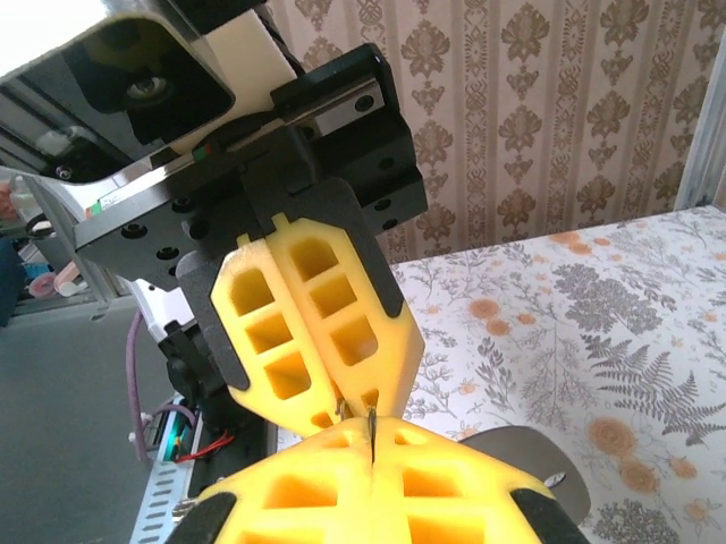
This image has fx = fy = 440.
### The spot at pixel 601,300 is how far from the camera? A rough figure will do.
0.57 m.

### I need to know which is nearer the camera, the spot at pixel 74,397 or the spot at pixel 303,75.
The spot at pixel 303,75.

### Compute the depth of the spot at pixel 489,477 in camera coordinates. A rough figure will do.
0.07 m.

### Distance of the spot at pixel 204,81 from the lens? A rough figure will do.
0.08 m.

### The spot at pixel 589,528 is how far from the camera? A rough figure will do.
0.35 m.

